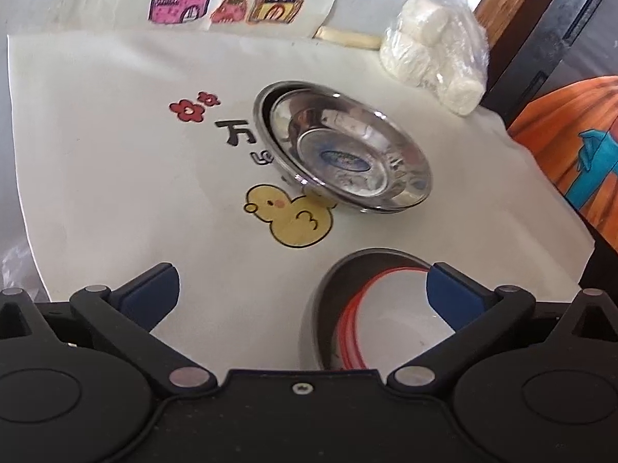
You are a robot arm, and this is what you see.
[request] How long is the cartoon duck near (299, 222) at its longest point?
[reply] At full length, the cartoon duck near (299, 222) measures close to 68 mm.
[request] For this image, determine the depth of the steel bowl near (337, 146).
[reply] The distance from the camera to the steel bowl near (337, 146) is 365 mm.
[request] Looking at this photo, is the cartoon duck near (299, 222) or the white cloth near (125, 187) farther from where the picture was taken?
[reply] From the camera's viewpoint, the farther of the cartoon duck near (299, 222) and the white cloth near (125, 187) is the cartoon duck.
